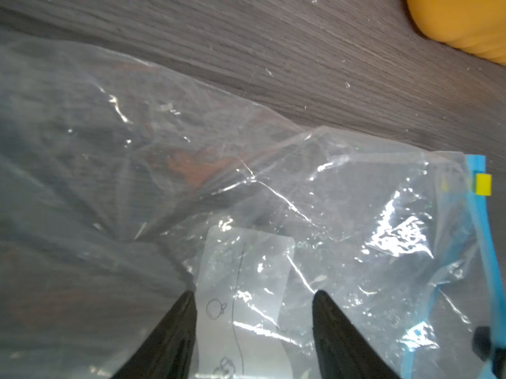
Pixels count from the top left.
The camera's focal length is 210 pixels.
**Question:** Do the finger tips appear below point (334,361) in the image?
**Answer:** No.

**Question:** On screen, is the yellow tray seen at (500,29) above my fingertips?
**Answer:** Yes.

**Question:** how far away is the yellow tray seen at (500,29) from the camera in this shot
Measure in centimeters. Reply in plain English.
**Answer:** Around 14.6 centimeters.

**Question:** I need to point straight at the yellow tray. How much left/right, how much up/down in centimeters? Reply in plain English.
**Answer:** The move is 17.2 centimeters right and 11.0 centimeters up.

